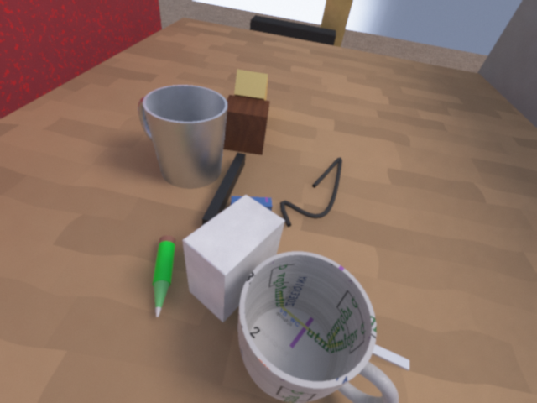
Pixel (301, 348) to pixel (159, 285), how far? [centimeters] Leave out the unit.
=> 14.2
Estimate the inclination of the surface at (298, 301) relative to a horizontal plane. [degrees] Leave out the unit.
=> 78
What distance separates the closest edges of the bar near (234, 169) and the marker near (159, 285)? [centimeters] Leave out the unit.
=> 3.5
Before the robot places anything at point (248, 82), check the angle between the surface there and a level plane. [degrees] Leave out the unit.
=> 56
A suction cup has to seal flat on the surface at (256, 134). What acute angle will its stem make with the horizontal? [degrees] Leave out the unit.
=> 0
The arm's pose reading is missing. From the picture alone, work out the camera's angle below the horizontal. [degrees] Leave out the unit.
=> 44
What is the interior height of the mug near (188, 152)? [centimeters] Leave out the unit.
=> 10.1
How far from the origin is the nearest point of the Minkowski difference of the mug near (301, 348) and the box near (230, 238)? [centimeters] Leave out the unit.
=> 1.2
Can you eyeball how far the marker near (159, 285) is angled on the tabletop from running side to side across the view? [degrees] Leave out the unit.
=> 82
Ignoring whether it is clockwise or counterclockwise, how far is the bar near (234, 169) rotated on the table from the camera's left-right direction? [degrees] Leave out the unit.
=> 78
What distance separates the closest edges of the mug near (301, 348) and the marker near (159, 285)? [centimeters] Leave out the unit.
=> 7.6
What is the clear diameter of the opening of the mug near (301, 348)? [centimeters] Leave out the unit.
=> 9.0
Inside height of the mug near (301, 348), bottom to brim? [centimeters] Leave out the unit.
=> 7.8
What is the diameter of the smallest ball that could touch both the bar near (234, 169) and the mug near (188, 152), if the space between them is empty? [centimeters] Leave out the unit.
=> 1.3
